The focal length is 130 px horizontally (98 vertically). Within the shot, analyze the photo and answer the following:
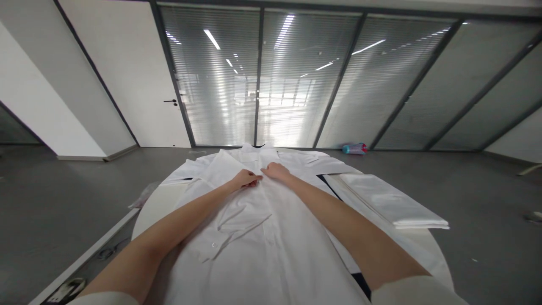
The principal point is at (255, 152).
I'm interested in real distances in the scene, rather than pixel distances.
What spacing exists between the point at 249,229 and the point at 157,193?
327mm

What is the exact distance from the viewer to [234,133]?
478.2 cm

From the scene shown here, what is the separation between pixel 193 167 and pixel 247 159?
0.24 metres

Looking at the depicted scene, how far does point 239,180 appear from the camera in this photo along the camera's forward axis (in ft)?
1.37

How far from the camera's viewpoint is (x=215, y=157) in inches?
24.55

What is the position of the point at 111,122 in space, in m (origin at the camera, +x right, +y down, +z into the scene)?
(-2.160, -0.591, 2.010)

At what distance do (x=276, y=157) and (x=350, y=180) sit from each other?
12.18 inches

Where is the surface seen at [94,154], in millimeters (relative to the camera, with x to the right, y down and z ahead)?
(-2413, 32, 2014)

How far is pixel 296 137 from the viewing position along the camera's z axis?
9.762 feet

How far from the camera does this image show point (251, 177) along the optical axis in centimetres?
46.2

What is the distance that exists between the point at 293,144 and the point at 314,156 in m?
2.16

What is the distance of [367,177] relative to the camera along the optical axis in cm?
50.2

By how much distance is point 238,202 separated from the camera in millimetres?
392

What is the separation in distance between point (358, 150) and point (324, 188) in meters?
2.44

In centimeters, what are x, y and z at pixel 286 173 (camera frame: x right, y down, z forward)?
(9.9, 8.5, 42.4)

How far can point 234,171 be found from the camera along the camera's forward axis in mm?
550

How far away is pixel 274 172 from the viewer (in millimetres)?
455
